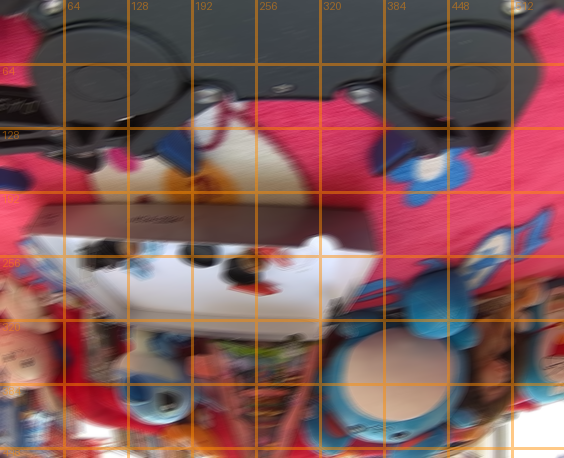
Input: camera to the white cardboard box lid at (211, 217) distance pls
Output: 16.6 cm, roughly.
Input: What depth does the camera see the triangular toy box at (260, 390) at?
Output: Around 31.9 cm.
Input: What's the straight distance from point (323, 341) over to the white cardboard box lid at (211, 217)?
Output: It's about 26.6 cm.
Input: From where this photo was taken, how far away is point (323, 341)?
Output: Roughly 35.1 cm.
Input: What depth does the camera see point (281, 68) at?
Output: Estimated at 5.0 cm.
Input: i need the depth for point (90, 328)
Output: 39.2 cm from the camera.
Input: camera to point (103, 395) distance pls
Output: Looks like 36.5 cm.
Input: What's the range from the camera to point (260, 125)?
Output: Around 13.0 cm.
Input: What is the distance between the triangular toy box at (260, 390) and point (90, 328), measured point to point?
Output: Straight line: 35.8 cm.
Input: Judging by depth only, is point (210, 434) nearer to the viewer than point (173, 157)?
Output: No.
